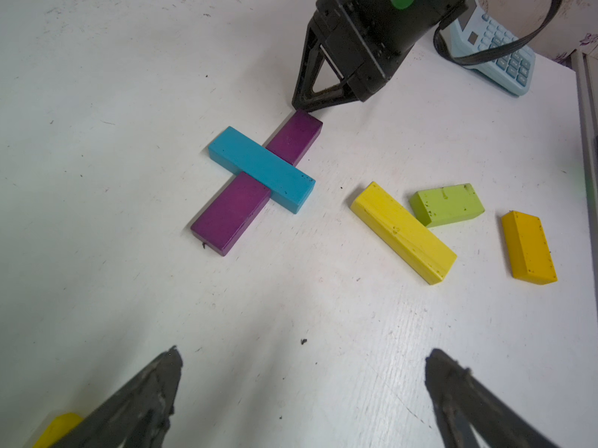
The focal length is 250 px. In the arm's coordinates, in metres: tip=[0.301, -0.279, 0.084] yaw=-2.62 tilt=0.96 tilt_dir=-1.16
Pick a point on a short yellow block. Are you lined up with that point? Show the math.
Short yellow block: at (529, 254)
Going straight down, the gripper lands at: (284, 362)
Offset right in the picture ~ 0.210 m
Offset up in the picture ~ 0.077 m
Picture right, in the arm's axes = (cos(yaw), sin(yaw)) = (cos(-2.62), sin(-2.62)) = (-0.867, -0.498)
Picture up, in the arm's axes = (-sin(yaw), cos(yaw)) = (0.498, -0.867)
Move = offset right * picture right + offset up * picture up = 0.210 * (-0.867, -0.498) + 0.077 * (0.498, -0.867) = (-0.144, -0.171) m
Goal = tip + move = (0.301, -0.279) + (-0.144, -0.171) = (0.157, -0.450) m
Length of the move = sqrt((-0.144)**2 + (-0.171)**2) = 0.224 m
Lined up (within 0.02 m)? 0.224 >= 0.02, so no
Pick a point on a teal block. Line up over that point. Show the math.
Teal block: at (237, 153)
Going straight down, the gripper lands at: (284, 362)
Offset right in the picture ~ -0.045 m
Offset up in the picture ~ 0.145 m
Picture right, in the arm's axes = (cos(yaw), sin(yaw)) = (cos(-2.62), sin(-2.62)) = (-0.867, -0.498)
Picture up, in the arm's axes = (-sin(yaw), cos(yaw)) = (0.498, -0.867)
Move = offset right * picture right + offset up * picture up = -0.045 * (-0.867, -0.498) + 0.145 * (0.498, -0.867) = (0.111, -0.103) m
Goal = tip + move = (0.301, -0.279) + (0.111, -0.103) = (0.412, -0.382) m
Length of the move = sqrt(0.111**2 + (-0.103)**2) = 0.151 m
Lined up already (within 0.02 m)? 0.151 >= 0.02, so no
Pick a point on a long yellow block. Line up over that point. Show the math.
Long yellow block: at (390, 220)
Going straight down, the gripper lands at: (284, 362)
Offset right in the picture ~ 0.084 m
Offset up in the picture ~ 0.097 m
Picture right, in the arm's axes = (cos(yaw), sin(yaw)) = (cos(-2.62), sin(-2.62)) = (-0.867, -0.498)
Picture up, in the arm's axes = (-sin(yaw), cos(yaw)) = (0.498, -0.867)
Move = offset right * picture right + offset up * picture up = 0.084 * (-0.867, -0.498) + 0.097 * (0.498, -0.867) = (-0.025, -0.126) m
Goal = tip + move = (0.301, -0.279) + (-0.025, -0.126) = (0.276, -0.405) m
Length of the move = sqrt((-0.025)**2 + (-0.126)**2) = 0.128 m
Lined up already (within 0.02 m)? 0.128 >= 0.02, so no
